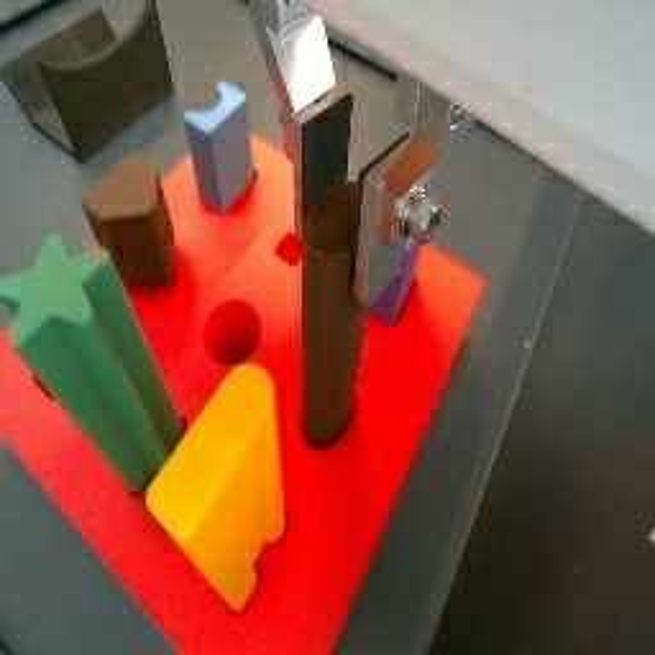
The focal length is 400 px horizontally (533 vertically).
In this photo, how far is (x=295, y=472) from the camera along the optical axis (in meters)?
0.21

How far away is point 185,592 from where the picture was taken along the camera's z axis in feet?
0.59

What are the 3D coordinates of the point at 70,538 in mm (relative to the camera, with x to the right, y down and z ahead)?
(-147, 92, 234)

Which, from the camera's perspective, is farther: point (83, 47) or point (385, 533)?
point (83, 47)

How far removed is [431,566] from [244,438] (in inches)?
6.88

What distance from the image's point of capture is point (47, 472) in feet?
0.66

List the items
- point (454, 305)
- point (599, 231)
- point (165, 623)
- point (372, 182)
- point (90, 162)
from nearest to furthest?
point (372, 182) < point (165, 623) < point (454, 305) < point (599, 231) < point (90, 162)

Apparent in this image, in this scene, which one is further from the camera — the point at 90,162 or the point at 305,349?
the point at 90,162

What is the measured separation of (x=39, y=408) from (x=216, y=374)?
0.313 feet

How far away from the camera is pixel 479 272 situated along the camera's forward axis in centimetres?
33.8

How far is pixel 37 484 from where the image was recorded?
0.25 m

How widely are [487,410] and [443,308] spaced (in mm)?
70

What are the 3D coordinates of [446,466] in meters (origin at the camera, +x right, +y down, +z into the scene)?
(0.083, 0.067, 0.262)

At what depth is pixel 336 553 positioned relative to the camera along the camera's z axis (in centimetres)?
19.1

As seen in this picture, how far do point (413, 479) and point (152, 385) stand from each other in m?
0.17

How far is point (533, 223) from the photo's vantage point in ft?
1.20

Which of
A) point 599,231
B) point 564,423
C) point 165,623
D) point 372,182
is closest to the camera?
point 372,182

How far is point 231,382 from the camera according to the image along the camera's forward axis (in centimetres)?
11.4

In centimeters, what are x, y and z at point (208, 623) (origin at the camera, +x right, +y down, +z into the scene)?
(-4.9, 9.8, 17.6)

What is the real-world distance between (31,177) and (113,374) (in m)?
0.33

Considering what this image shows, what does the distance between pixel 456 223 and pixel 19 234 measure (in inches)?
15.01

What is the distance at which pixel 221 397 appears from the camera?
0.367ft
